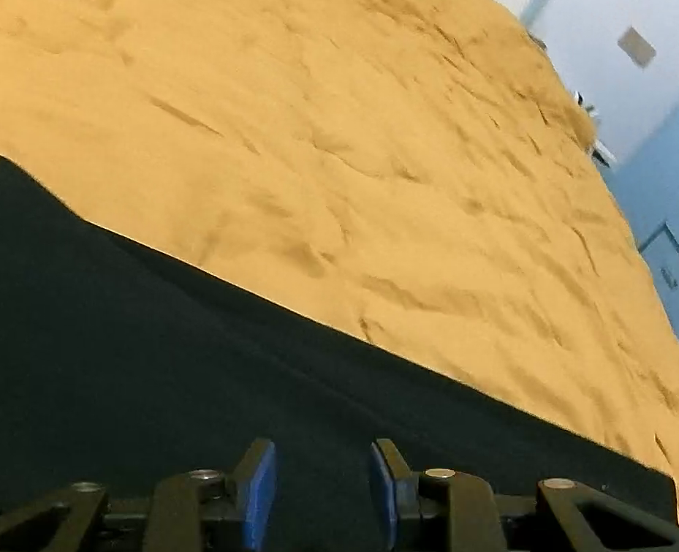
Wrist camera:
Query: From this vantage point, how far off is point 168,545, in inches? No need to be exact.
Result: 3 in
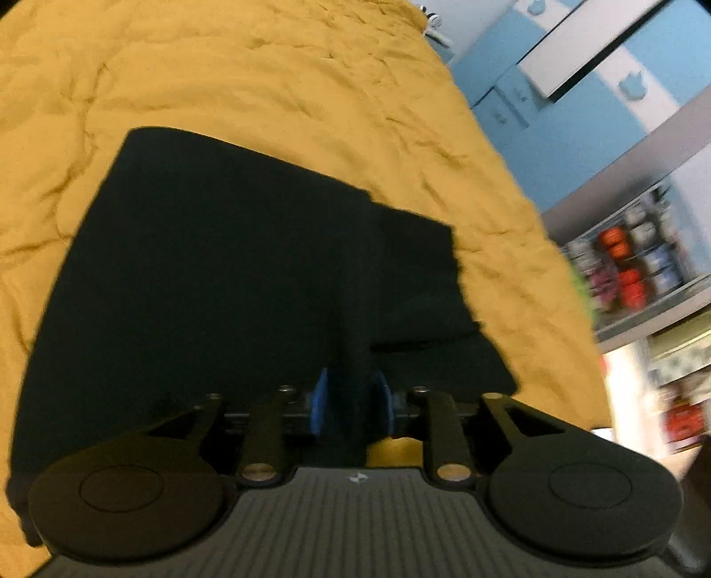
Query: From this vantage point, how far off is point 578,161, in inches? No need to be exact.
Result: 42 in
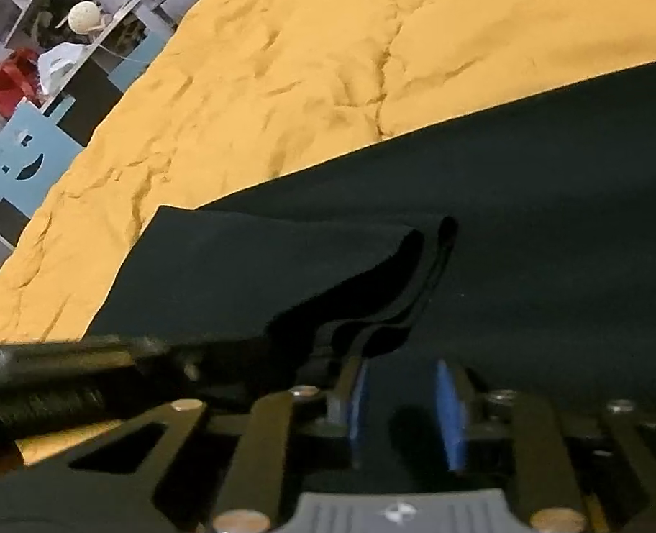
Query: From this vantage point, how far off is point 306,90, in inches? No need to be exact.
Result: 19 in
